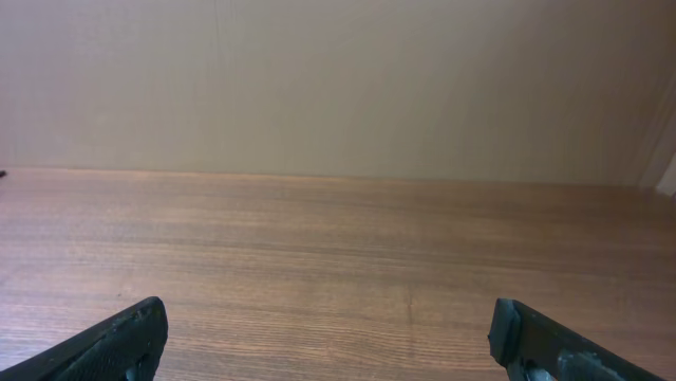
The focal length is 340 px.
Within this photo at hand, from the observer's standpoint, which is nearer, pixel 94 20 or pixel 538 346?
pixel 538 346

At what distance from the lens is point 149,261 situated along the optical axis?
406 mm

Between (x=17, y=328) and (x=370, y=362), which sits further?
(x=17, y=328)

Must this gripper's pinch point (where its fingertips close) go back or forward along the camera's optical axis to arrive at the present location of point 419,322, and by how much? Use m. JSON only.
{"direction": "forward", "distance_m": 0.232}

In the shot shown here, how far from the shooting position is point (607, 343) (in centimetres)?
30.5

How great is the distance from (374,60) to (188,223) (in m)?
0.374

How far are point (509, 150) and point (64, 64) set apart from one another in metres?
0.775

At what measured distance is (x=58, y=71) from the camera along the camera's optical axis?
22.91 inches

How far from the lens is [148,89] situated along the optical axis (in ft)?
1.920

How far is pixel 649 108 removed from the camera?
1.779 ft

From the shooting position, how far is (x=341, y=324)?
0.324 metres

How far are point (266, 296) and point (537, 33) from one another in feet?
1.745

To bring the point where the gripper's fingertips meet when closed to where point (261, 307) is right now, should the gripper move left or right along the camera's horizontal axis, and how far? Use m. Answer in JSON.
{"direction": "left", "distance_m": 0.073}

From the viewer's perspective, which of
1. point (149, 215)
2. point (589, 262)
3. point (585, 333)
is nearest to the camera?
point (585, 333)

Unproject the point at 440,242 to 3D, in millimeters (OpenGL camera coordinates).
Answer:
(138, -69, -444)

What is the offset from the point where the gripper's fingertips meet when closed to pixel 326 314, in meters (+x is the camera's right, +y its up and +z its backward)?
(-0.007, -0.087, -0.240)

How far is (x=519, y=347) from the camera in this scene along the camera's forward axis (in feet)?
0.273

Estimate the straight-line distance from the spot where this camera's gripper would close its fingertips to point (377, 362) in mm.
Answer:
225

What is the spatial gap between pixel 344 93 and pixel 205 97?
239 mm

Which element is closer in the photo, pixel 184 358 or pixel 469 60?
pixel 184 358

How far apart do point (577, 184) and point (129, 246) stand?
0.721 metres

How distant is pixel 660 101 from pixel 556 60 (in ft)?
0.602

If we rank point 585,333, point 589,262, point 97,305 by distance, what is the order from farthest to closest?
point 589,262 > point 97,305 > point 585,333

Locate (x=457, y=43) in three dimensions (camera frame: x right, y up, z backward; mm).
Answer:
(189, 224, -522)

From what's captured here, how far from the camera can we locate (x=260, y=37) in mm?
537

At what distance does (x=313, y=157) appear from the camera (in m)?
0.620

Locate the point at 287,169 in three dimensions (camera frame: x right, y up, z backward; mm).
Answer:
(-86, 37, -634)
